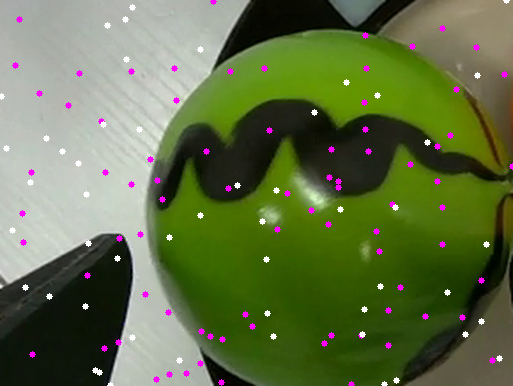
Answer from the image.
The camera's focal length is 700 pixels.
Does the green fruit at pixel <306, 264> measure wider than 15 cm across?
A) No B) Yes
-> A) No
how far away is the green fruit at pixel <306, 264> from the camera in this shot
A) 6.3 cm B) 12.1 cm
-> B) 12.1 cm
